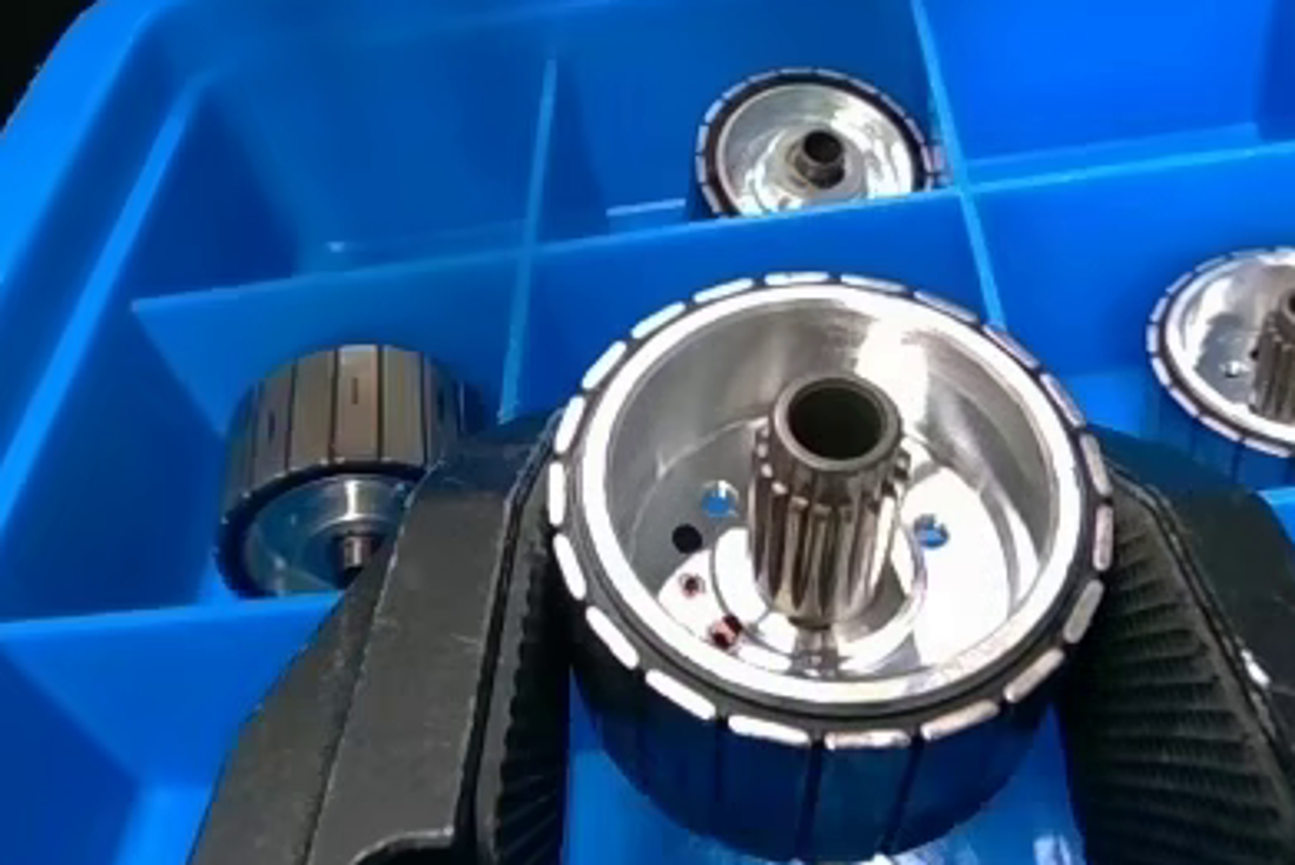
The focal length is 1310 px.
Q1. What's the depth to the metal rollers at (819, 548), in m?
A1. Around 0.076 m.

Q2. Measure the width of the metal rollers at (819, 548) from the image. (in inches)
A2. Around 1.2 in.

